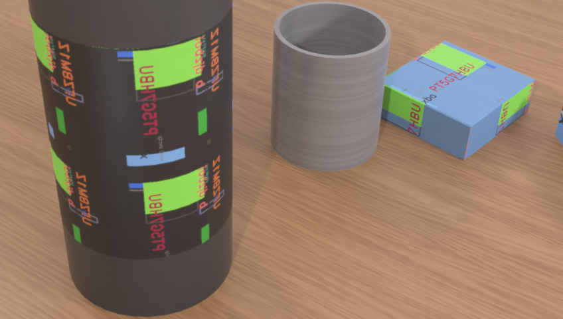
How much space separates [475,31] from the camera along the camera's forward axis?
27.41 inches

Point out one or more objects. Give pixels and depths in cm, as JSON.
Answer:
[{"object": "mug", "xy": [328, 88], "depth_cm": 50.8}, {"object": "box", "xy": [455, 98], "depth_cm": 56.6}]

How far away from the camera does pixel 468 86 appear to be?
0.579 m

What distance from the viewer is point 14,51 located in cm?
64.8

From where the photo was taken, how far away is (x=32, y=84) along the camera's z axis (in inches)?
24.14

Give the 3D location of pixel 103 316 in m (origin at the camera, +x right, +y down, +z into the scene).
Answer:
(-0.090, 0.079, 0.443)

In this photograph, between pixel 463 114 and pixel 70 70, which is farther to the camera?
pixel 463 114

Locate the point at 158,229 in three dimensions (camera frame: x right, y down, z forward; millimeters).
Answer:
(-58, 33, 410)

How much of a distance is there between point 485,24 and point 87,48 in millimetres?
433

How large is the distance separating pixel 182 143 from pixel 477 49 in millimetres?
354

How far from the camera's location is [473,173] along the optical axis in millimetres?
549

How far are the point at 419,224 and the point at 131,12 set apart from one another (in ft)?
0.773

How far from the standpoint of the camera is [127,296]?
0.436 m

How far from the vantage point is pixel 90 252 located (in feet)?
1.398

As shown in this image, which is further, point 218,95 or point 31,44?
point 31,44

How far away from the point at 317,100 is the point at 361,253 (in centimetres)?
9.4

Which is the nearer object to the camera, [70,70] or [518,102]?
[70,70]

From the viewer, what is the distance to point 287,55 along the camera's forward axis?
51.0 cm
